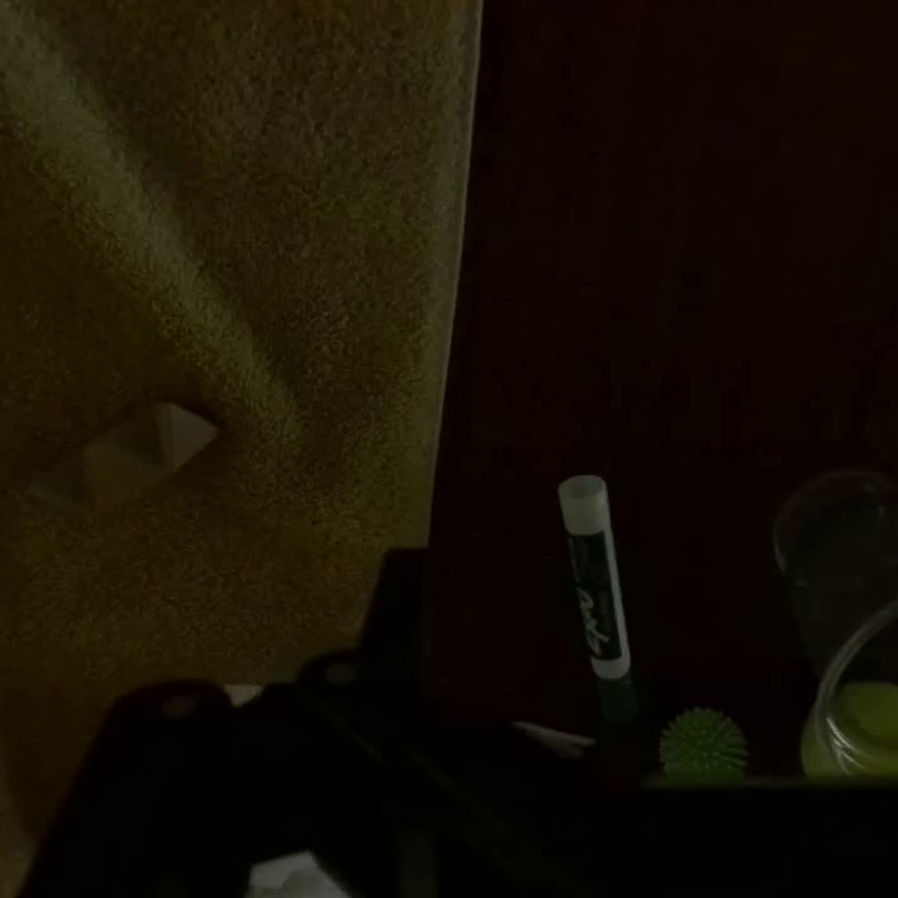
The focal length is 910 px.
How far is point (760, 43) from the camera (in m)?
0.293
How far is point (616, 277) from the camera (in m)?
0.323
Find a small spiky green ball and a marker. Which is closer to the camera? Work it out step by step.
Small spiky green ball: pixel (705, 746), depth ≈ 41.1 cm
Marker: pixel (593, 588), depth ≈ 36.3 cm
Comparison: 36.3 < 41.1
Answer: marker
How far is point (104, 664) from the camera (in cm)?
37.1
